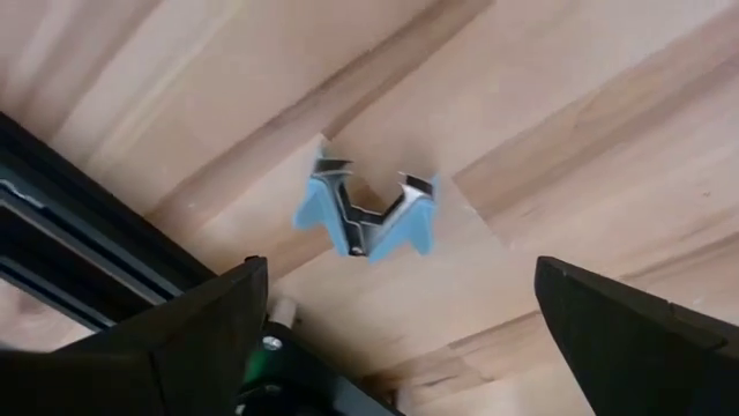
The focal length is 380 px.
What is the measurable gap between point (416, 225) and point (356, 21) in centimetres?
7.5

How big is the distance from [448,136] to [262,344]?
0.452 feet

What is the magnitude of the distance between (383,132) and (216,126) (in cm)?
7.0

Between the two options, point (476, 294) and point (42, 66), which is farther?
point (476, 294)

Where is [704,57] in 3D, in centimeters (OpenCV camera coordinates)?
(10.8, -5.0, 12.1)

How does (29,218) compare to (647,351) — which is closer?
(647,351)

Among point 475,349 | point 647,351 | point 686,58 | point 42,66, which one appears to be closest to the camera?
point 647,351

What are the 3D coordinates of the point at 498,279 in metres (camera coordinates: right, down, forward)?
(0.063, 0.033, 0.186)

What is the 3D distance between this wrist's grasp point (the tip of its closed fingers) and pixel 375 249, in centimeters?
5.1

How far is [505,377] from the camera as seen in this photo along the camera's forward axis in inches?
9.10

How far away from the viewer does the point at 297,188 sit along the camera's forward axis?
6.63 inches

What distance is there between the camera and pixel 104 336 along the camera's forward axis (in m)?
0.062

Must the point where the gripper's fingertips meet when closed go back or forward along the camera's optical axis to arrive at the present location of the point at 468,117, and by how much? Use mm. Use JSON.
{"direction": "forward", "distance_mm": 32}

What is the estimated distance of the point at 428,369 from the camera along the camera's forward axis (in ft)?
0.766

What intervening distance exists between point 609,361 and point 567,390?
0.188 metres

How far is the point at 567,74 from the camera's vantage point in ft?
0.420

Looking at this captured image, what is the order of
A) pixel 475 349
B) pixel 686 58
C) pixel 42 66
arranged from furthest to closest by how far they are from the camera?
pixel 475 349, pixel 42 66, pixel 686 58

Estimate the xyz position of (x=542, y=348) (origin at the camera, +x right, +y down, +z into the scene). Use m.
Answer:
(0.097, 0.078, 0.213)

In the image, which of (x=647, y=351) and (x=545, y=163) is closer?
(x=647, y=351)

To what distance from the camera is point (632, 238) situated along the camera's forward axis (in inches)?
6.43

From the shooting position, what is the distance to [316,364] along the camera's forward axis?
206mm

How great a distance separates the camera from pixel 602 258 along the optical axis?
17.1 centimetres

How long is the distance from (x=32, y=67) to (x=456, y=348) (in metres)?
0.241

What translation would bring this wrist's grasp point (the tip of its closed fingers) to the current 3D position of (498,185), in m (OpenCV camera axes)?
(0.042, -0.030, 0.047)

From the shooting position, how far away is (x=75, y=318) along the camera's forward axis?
0.212 metres

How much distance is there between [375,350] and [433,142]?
138 millimetres

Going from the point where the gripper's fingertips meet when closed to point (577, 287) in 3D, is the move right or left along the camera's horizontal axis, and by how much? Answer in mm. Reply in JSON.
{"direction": "right", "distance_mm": 38}
